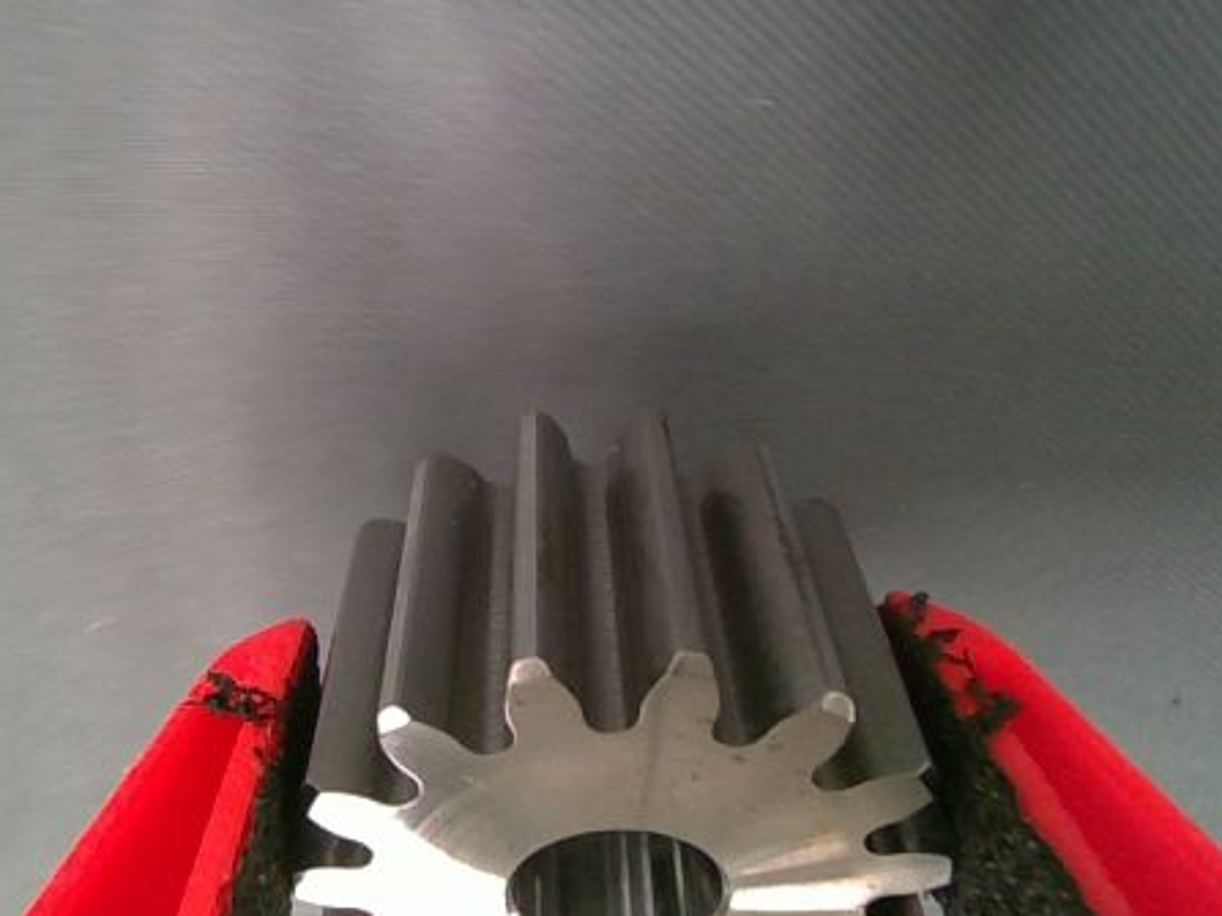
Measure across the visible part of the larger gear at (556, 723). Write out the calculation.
Physical size ≈ 4.3 cm
Edge pixels: (321, 723), (911, 723)
Apparent size = 911 − 321 = 590 px
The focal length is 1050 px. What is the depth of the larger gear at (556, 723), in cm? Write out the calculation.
Depth = focal length × physical size ÷ apparent size = 1050 × 4.3 ÷ 590 = 7.7 cm
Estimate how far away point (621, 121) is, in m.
0.098
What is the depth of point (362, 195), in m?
0.101
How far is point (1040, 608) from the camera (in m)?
0.131
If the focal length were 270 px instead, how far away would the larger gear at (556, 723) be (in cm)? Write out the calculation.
Depth = focal length × physical size ÷ apparent size = 270 × 4.3 ÷ 590 = 2.0 cm
